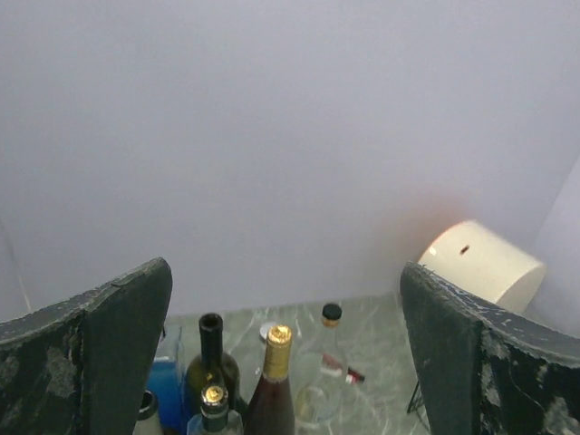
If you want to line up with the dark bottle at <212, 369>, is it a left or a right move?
left
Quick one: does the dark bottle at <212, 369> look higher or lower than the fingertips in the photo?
lower
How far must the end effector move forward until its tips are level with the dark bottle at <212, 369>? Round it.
9 centimeters
